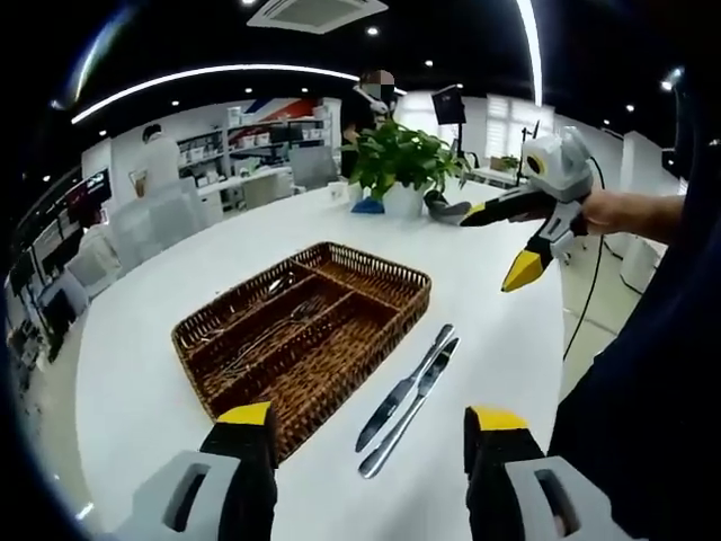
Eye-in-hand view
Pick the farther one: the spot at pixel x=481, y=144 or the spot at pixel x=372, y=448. the spot at pixel x=481, y=144
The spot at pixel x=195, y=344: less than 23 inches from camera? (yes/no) yes
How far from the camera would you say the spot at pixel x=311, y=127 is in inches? 160.1 inches
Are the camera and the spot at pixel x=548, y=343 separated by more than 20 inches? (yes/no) no
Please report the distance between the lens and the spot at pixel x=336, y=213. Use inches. 31.2 inches
